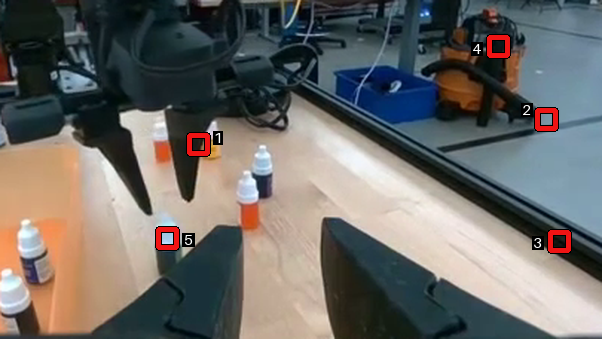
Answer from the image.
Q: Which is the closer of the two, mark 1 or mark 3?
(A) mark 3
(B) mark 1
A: B
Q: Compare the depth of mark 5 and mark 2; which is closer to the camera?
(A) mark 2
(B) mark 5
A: B
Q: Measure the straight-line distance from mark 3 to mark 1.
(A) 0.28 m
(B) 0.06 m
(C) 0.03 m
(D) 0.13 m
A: A
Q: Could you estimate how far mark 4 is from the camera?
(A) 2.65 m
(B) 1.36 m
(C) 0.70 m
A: A
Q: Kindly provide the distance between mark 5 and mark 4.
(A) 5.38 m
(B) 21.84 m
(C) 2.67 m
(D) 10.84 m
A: C
